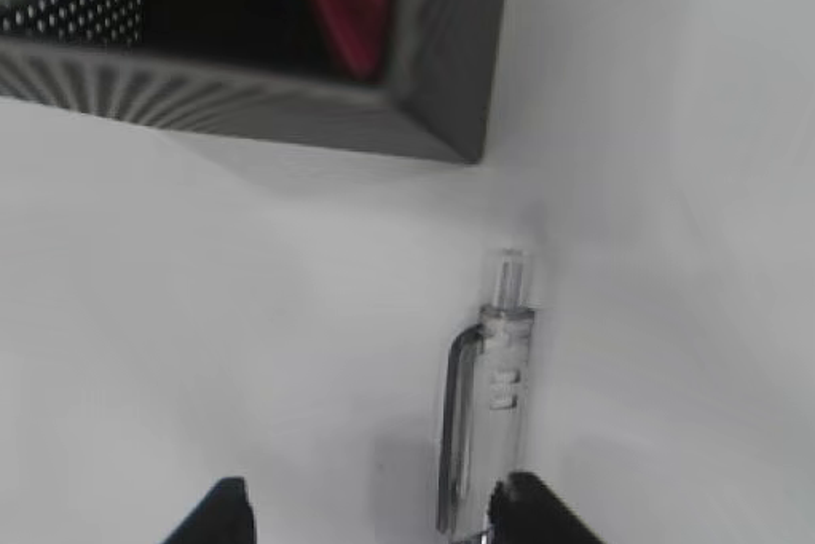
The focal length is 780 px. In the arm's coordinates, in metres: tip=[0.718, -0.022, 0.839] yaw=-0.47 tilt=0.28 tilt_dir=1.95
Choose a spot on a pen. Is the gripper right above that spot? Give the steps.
Pen: pixel (487, 377)
Going straight down, the gripper lands at: (409, 405)
Gap right in the image ≈ 0.016 m
Gap up in the image ≈ 0.008 m
Image right, in the arm's axes = (cos(yaw), sin(yaw)) = (cos(-0.47), sin(-0.47)) = (0.892, -0.453)
Image up, in the arm's axes = (-sin(yaw), cos(yaw)) = (0.453, 0.892)
Move = gap right × image right + gap up × image up = 0.016 × (0.892, -0.453) + 0.008 × (0.453, 0.892) = (0.018, 0.000) m
Goal = tip + move = (0.718, -0.022) + (0.018, 0.000) = (0.736, -0.022) m
Distance to move = √(0.018² + 0.000²) = 0.018 m
Lined up (within 0.02 m)? 0.018 < 0.02, so yes
